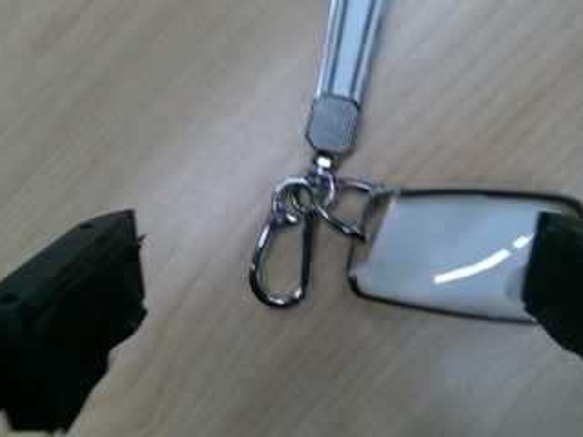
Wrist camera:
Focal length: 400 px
Question: Looking at this photo, is the silver clip at (281, 254) or the grey striped strap at (350, 42) farther from where the picture was taken?
Answer: The silver clip.

Question: Looking at this photo, is the key fob at (443, 261) or the spot at pixel (24, 155) farther from where the picture was taken?
Answer: The spot at pixel (24, 155).

Question: Looking at this photo, is the spot at pixel (545, 264) or the knurled metal cap at (334, 124) farther from where the picture was taken?
Answer: The knurled metal cap at (334, 124).

Question: Looking at this photo, is the spot at pixel (343, 62) or the spot at pixel (228, 295) farther from where the picture was taken?
Answer: The spot at pixel (228, 295).

Question: How far is the spot at pixel (394, 417) from where the picture was taken, in cm?
Answer: 13.8 centimetres.

Question: How far off is the grey striped strap at (350, 42) from the knurled metal cap at (334, 124), in cm?
Answer: 2.5 centimetres.

Question: dist the key fob at (443, 261) to the spot at pixel (228, 295), in cm?
Answer: 7.5 centimetres.

Question: Depth estimate for the spot at pixel (306, 299), please. Measure in cm.
Answer: 14.0 centimetres.

